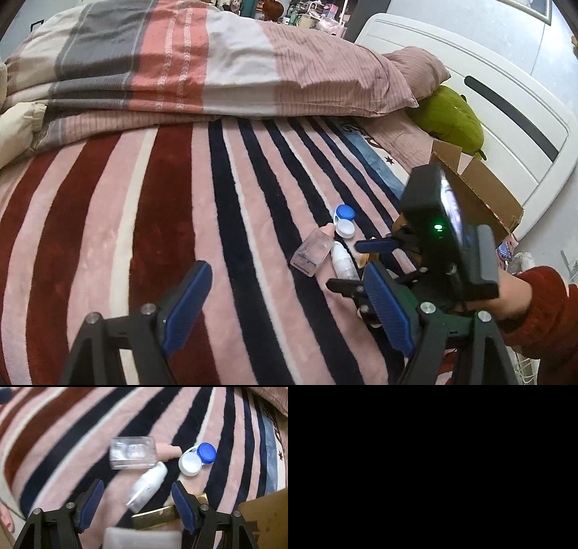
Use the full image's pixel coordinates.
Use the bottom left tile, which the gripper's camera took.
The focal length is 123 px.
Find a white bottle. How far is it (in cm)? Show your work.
Pixel: (148, 486)
Endpoints: (138, 479), (155, 493)
Size in the image = sqrt((155 - 138)**2 + (493 - 479)**2) = 22 px
Actual size ~ 2.3 cm
Depth = focal length * actual size / size in the image = 123 * 2.3 / 22 = 12.9 cm
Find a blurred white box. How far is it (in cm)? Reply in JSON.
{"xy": [142, 542], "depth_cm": 10.2}
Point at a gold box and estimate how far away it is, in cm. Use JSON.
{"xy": [154, 516], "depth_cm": 11.5}
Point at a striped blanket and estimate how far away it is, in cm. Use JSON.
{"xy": [80, 410], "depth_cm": 18.6}
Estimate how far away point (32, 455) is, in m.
0.147
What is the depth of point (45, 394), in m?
0.208
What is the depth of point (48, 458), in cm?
14.8
